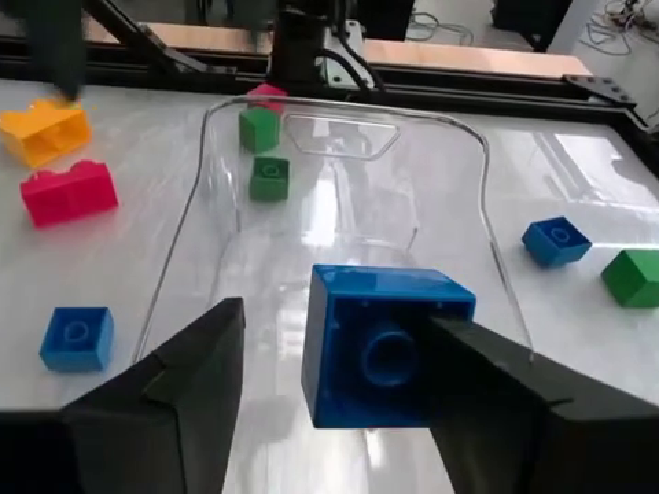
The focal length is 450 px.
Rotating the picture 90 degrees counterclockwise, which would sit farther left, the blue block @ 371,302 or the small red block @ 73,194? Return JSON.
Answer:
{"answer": "the small red block"}
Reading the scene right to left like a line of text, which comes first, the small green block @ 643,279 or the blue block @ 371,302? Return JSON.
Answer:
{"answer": "the small green block"}
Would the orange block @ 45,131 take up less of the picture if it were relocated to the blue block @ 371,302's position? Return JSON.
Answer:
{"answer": "no"}
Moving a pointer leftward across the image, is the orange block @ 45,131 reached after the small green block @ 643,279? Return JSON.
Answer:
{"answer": "yes"}
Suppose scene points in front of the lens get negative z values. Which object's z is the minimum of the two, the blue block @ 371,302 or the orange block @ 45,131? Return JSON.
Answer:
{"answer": "the orange block"}
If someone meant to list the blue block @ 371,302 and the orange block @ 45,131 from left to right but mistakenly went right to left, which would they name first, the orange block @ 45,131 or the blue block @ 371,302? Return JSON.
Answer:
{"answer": "the blue block"}
